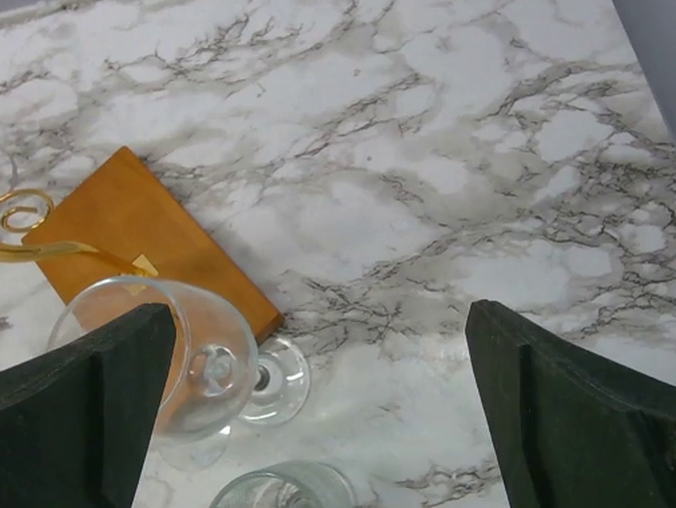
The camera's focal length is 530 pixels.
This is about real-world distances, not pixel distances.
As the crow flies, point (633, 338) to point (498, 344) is 29 cm.
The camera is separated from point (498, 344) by 12 cm.
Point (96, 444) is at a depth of 10 cm.
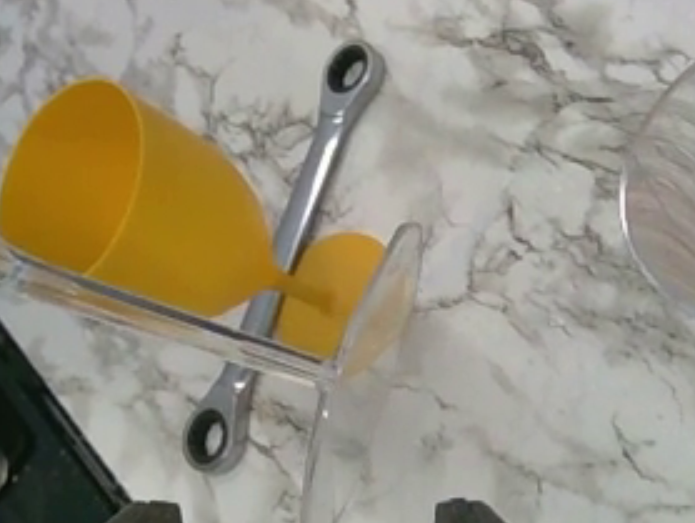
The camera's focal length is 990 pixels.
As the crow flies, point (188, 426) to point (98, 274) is 19 cm.
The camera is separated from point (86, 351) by 59 cm.
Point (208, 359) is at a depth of 53 cm.
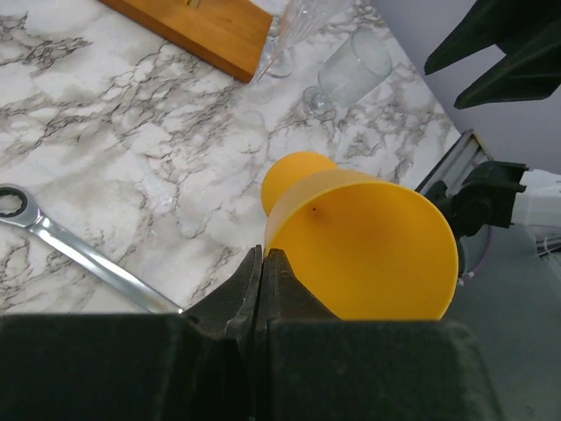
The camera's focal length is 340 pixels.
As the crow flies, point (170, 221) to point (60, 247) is 10 cm.
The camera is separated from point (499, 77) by 26 cm.
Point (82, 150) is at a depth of 32 cm.
